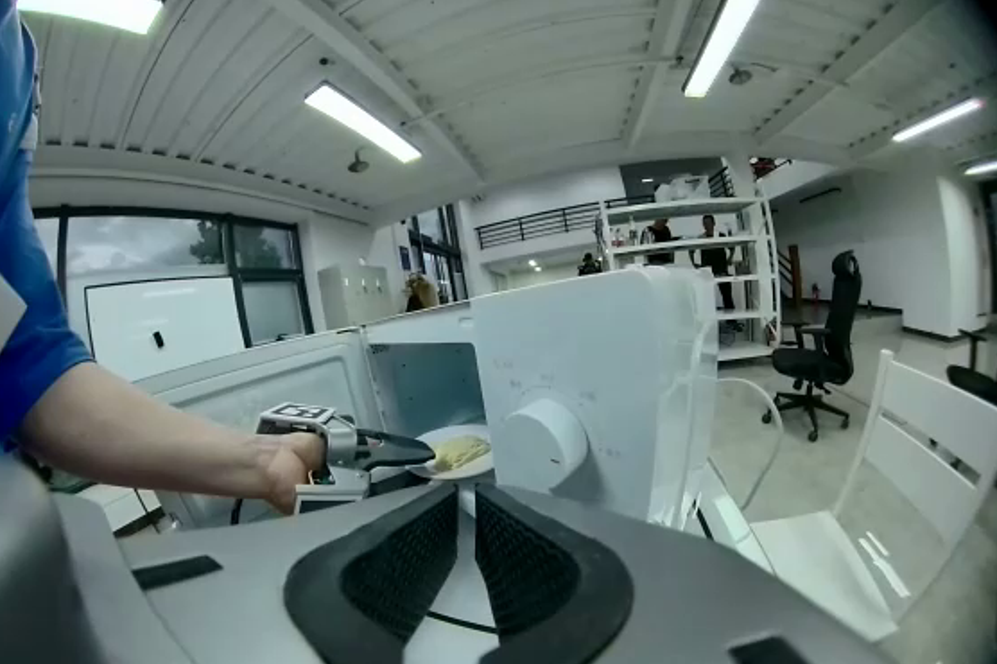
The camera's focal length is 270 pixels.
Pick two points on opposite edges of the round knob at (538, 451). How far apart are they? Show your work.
Physical size ≈ 3.7 cm
Opposite edges: (505, 418), (567, 480)
Apparent size = √((567 − 505)² + (480 − 418)²) = 88 px
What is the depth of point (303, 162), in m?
2.210
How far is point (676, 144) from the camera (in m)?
2.277
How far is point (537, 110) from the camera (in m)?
2.054
